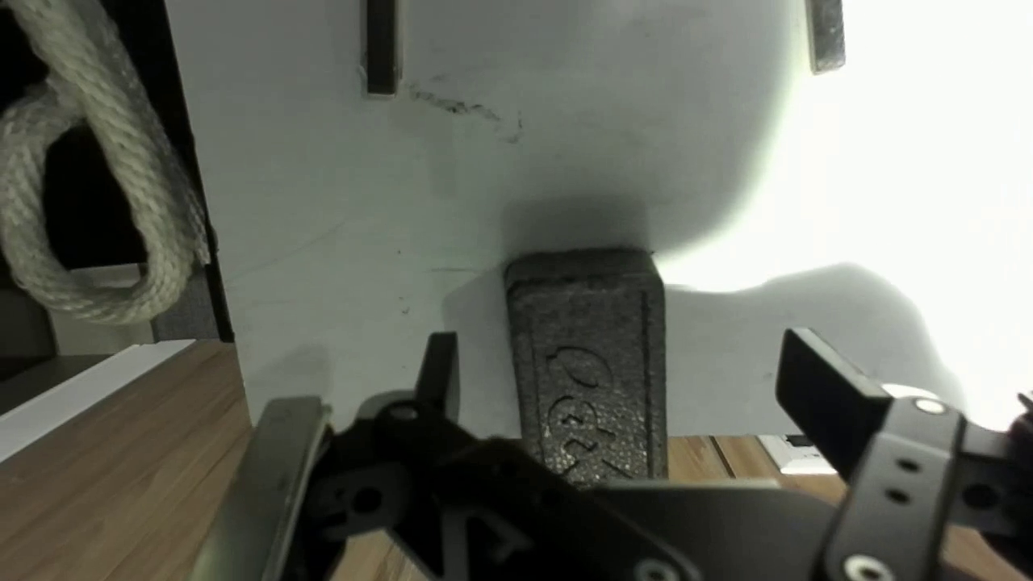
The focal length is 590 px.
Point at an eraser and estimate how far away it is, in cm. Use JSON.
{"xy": [593, 322], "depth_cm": 17.7}
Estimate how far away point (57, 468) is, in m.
0.77
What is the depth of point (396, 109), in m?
0.20
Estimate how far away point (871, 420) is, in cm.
12.3
